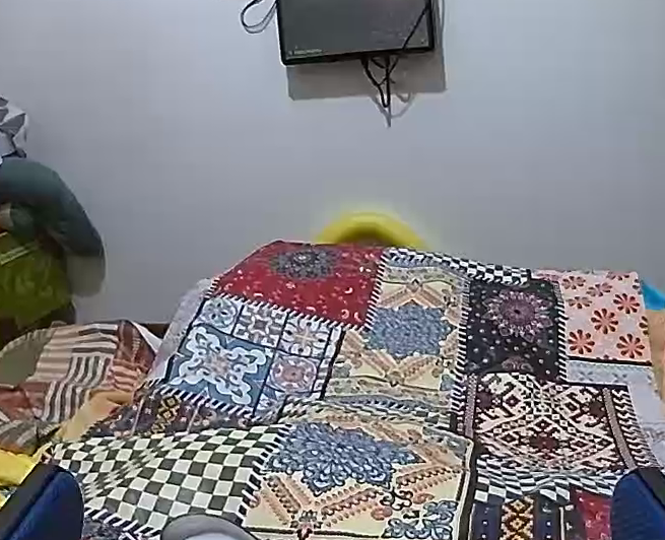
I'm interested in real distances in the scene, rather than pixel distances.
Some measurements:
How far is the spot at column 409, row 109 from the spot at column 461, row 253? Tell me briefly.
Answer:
1.3 ft
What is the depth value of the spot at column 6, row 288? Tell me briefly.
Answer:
Looks like 5.5 ft.
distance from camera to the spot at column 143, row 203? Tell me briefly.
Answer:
Approximately 6.1 ft.
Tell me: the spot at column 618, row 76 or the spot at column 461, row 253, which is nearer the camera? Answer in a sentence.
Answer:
Pretty sure it's the spot at column 618, row 76.
